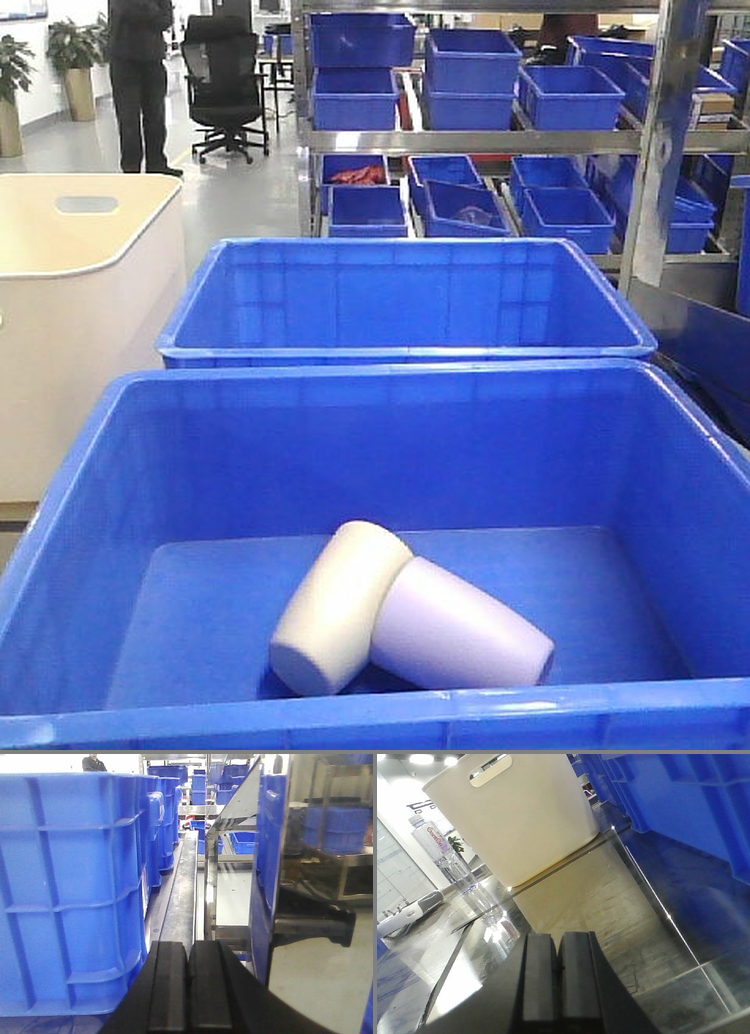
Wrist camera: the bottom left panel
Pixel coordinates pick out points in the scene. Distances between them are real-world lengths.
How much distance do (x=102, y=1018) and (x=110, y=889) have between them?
0.100m

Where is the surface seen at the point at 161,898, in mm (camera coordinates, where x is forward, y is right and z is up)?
(432, -39, -23)

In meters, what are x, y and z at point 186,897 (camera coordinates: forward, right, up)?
(0.433, 0.000, -0.021)

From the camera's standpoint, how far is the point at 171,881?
1.684ft

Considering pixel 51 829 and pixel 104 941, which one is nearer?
pixel 51 829

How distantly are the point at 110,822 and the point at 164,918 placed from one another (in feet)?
0.674

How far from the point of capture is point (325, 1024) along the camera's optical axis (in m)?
0.186

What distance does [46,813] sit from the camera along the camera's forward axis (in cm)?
16.9

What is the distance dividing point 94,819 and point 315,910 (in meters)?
0.148

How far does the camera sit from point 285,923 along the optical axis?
0.188 meters

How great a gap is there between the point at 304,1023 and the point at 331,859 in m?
0.114

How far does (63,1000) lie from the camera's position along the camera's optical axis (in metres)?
0.214

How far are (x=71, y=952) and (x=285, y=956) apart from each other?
0.148 m

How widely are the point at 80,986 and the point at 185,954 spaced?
0.141m

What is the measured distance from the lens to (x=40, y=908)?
18.7cm

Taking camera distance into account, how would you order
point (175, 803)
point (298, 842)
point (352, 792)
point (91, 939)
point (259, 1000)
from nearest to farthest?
point (259, 1000) → point (352, 792) → point (298, 842) → point (91, 939) → point (175, 803)

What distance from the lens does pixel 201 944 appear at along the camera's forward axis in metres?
0.109

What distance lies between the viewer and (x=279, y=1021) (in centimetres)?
6.7

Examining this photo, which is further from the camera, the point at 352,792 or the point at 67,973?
the point at 67,973

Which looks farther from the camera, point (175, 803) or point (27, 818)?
point (175, 803)

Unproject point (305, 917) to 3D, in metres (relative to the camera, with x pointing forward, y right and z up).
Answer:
(0.186, 0.076, -0.022)

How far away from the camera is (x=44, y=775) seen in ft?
0.512

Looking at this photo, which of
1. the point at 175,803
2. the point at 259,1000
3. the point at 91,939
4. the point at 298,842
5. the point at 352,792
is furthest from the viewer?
the point at 175,803
